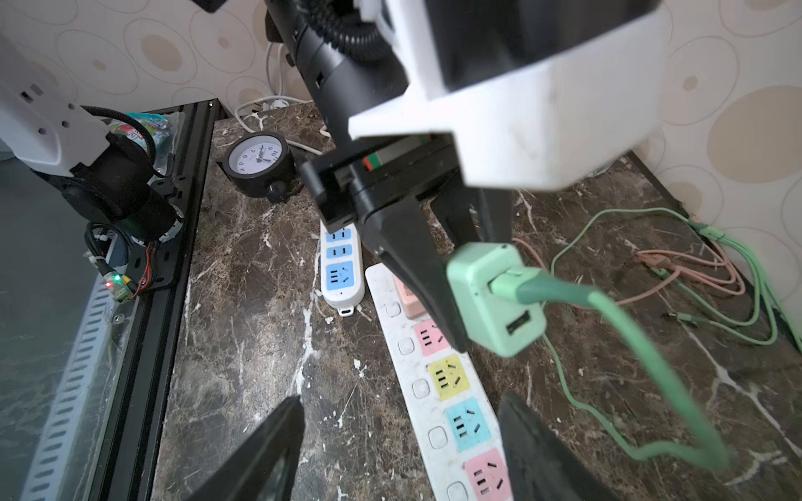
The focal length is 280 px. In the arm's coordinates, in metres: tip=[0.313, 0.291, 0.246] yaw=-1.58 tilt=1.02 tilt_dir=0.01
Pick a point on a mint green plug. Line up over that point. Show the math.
Mint green plug: pixel (503, 312)
Where the gripper would land: (406, 428)
Gap right in the picture: about 0.041 m
Gap up in the picture: about 0.032 m
Picture right, in the arm's axes = (cos(yaw), sin(yaw)) = (cos(-1.58), sin(-1.58)) = (-0.009, -1.000)
Picture up, in the arm's axes = (-sin(yaw), cos(yaw)) = (1.000, -0.009)
Move = gap right * picture right + gap up * picture up = 0.041 * (-0.009, -1.000) + 0.032 * (1.000, -0.009) = (0.032, -0.041) m
Target = tip + move = (0.313, 0.291) + (0.032, -0.041) = (0.345, 0.250) m
Distance to move = sqrt(0.032^2 + (-0.041)^2) = 0.052 m
Lined up before the move (within 0.02 m)? 0.052 >= 0.02, so no
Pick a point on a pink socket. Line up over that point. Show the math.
Pink socket: pixel (430, 339)
Where the gripper would land: (406, 428)
Gap right in the picture: about 0.026 m
Gap up in the picture: about 0.078 m
Picture right, in the arm's axes = (cos(yaw), sin(yaw)) = (cos(-1.58), sin(-1.58)) = (-0.009, -1.000)
Picture up, in the arm's axes = (-sin(yaw), cos(yaw)) = (1.000, -0.009)
Move = gap right * picture right + gap up * picture up = 0.026 * (-0.009, -1.000) + 0.078 * (1.000, -0.009) = (0.078, -0.027) m
Target = tip + move = (0.313, 0.291) + (0.078, -0.027) = (0.391, 0.264) m
Distance to move = sqrt(0.078^2 + (-0.027)^2) = 0.083 m
Lined up before the move (within 0.02 m)? 0.083 >= 0.02, so no
